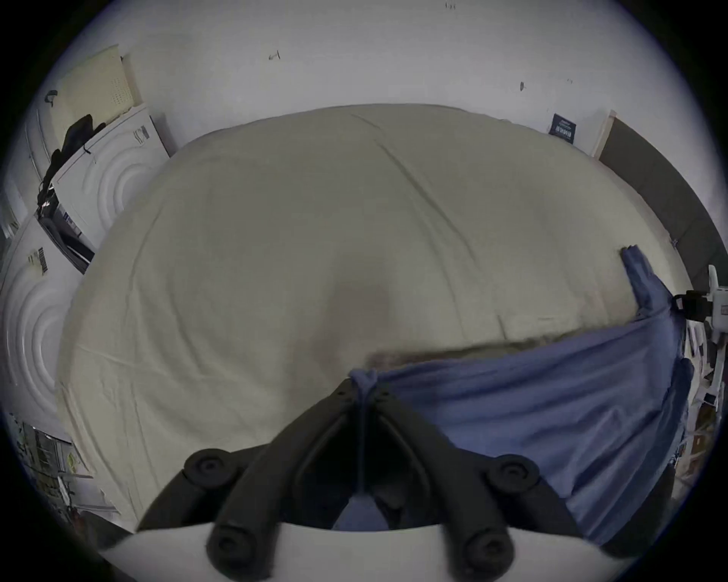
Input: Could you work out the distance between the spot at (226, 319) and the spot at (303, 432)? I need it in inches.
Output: 5.4 inches.
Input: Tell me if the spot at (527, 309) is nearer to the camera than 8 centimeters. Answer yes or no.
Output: No.
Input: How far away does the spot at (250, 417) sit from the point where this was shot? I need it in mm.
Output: 121 millimeters.
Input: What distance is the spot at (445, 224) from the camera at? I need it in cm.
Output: 19.7 centimeters.
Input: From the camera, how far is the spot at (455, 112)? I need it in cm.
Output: 51.9 centimeters.
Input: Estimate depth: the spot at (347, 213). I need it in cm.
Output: 21.1 centimeters.
